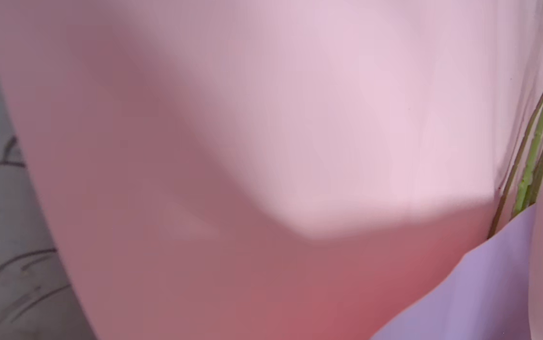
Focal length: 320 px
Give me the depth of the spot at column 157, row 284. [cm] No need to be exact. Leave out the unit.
8
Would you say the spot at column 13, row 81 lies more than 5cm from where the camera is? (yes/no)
yes
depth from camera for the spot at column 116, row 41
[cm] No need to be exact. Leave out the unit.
8
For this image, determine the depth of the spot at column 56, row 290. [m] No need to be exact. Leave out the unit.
0.07
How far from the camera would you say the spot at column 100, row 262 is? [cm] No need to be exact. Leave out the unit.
8
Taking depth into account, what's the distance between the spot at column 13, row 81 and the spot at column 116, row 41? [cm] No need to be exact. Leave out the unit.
2
